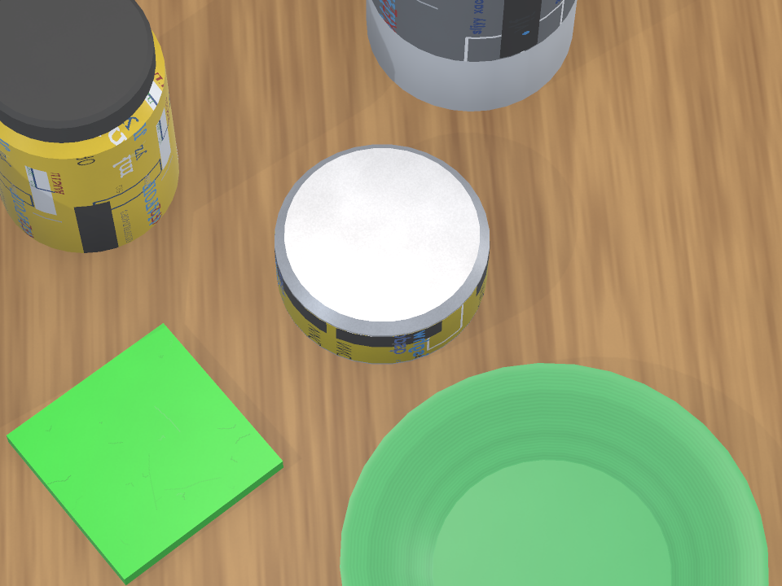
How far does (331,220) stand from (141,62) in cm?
10.3

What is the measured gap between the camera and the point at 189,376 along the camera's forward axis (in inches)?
40.12

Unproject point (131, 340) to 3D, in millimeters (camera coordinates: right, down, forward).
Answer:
(-104, 19, 1033)

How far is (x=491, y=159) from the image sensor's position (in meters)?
1.070

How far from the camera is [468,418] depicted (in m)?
1.004

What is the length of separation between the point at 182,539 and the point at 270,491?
39 millimetres

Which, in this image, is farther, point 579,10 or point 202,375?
point 579,10

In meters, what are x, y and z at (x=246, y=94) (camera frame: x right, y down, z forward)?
(-0.061, -0.083, 1.083)

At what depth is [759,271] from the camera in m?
1.048

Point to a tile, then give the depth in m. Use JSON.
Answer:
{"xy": [144, 452], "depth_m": 1.005}

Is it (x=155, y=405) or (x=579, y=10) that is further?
(x=579, y=10)

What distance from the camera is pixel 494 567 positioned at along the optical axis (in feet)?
3.240

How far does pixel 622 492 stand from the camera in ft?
3.285

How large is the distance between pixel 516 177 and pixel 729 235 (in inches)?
3.57

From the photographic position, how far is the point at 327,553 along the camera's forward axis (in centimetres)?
99.4

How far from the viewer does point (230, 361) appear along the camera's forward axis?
3.377ft

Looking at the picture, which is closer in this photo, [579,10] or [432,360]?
[432,360]

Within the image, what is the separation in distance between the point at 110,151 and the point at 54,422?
11.2cm
